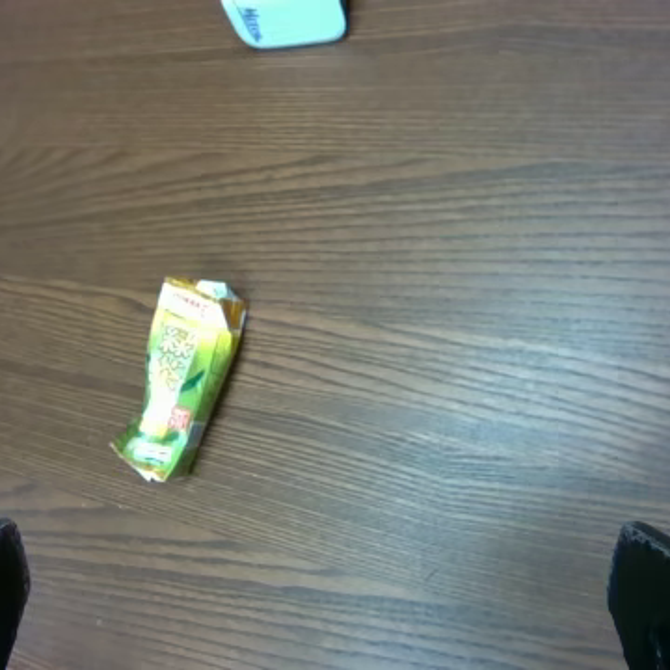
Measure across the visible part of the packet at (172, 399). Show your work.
Physical span ≈ 14.1 cm
Endpoints: (147, 479), (211, 281)
Span in pixels = √((211 - 147)² + (479 - 281)²) = 208 px
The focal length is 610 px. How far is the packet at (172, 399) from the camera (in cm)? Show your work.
Distance = focal length × physical span / span in pixels = 610 × 14.1 / 208 = 41.4 cm
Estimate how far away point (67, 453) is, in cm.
47.4
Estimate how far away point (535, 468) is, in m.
0.359
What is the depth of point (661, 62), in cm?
38.0
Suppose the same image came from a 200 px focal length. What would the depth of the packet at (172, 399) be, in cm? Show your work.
Distance = focal length × physical span / span in pixels = 200 × 14.1 / 208 = 13.6 cm
